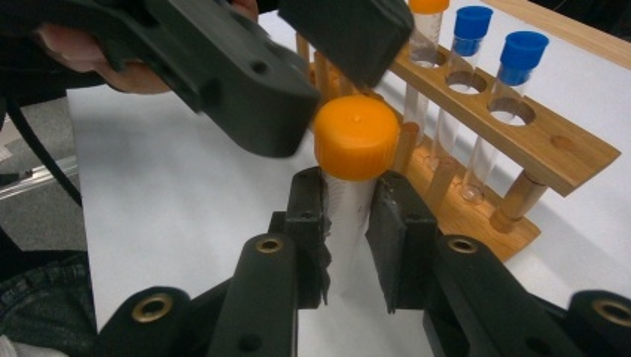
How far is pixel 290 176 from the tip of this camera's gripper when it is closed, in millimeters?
142

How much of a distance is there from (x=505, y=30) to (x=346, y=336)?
389 mm

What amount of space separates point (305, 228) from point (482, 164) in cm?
15.6

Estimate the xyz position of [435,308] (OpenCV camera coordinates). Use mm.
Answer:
(28, 30, 74)

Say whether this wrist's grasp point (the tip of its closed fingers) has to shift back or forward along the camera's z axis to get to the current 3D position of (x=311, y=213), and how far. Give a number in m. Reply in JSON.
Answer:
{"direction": "back", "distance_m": 0.039}

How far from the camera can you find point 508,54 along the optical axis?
140 millimetres

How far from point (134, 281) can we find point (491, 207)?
234 millimetres

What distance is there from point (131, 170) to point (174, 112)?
0.074 meters

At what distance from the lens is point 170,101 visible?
0.317 meters

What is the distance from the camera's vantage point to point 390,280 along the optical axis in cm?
8.1

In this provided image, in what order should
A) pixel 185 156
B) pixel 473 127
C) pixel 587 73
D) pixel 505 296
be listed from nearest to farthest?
pixel 505 296, pixel 473 127, pixel 185 156, pixel 587 73

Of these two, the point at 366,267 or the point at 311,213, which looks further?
the point at 366,267

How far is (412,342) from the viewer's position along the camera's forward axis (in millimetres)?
175

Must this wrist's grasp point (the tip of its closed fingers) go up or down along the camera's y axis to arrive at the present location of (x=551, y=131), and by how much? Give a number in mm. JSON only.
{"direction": "up", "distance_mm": 29}

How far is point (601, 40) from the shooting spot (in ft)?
1.283

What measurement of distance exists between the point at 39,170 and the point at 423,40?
1.427m

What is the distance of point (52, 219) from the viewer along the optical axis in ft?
3.401

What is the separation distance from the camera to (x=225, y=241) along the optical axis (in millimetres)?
218

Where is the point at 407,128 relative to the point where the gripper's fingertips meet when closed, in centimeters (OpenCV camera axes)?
(4.1, -3.4, 6.4)

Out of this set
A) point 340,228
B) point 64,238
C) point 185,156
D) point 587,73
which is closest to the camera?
point 340,228

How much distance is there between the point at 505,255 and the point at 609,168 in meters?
0.137

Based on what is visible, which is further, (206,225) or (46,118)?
(46,118)

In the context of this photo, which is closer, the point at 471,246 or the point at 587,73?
the point at 471,246

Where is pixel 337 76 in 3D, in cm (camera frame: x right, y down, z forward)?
(2.1, -9.4, 30.1)

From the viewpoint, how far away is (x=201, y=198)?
24.2 cm

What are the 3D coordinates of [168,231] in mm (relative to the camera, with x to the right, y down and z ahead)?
(-102, 37, 225)

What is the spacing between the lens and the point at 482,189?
207 mm
